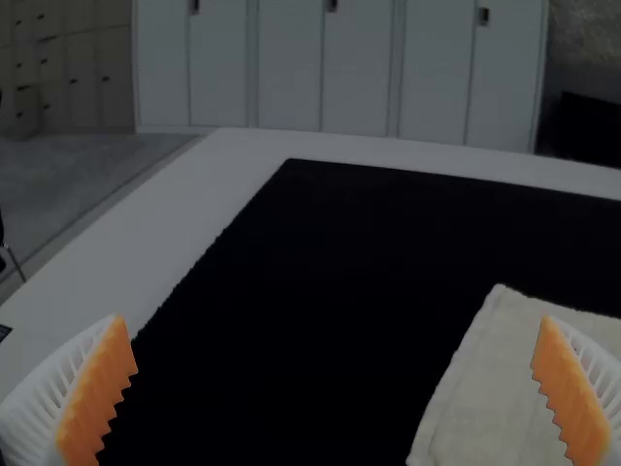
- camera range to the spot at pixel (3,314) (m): 0.47
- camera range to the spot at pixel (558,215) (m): 0.74
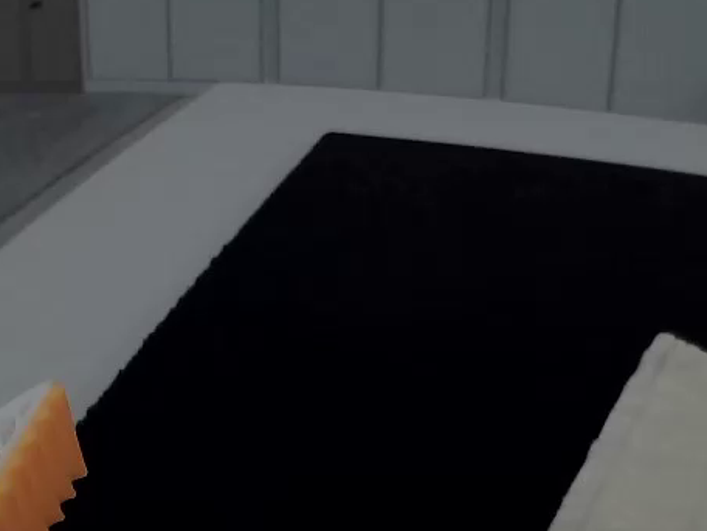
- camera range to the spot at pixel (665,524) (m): 0.38
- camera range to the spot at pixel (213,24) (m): 3.58
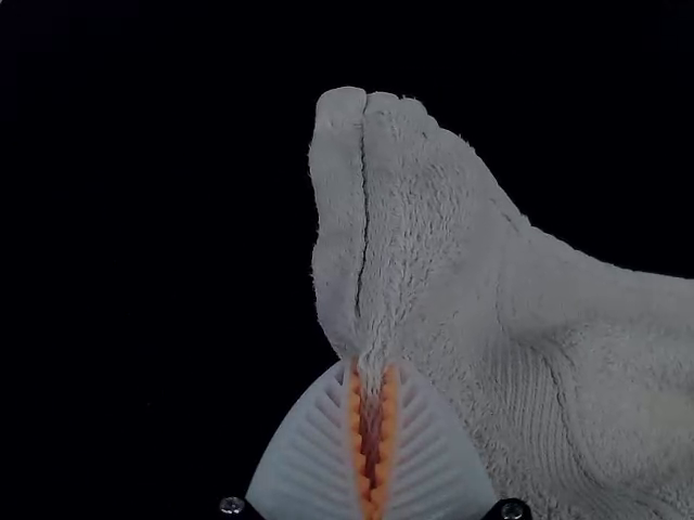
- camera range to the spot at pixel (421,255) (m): 0.15
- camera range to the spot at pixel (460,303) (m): 0.15
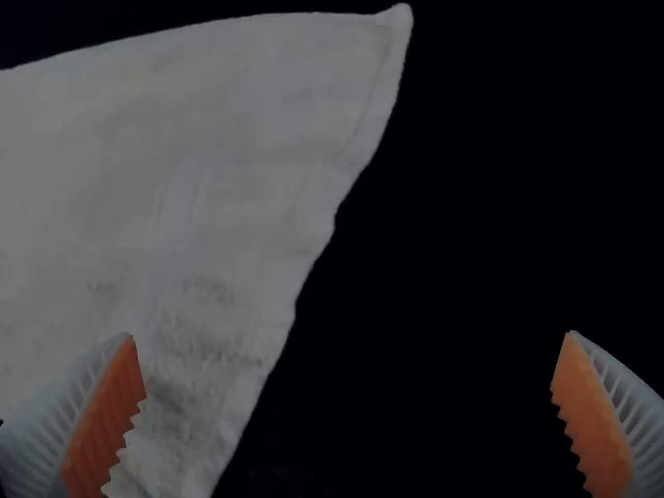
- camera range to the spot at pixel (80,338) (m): 0.25
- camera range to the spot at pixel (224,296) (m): 0.24
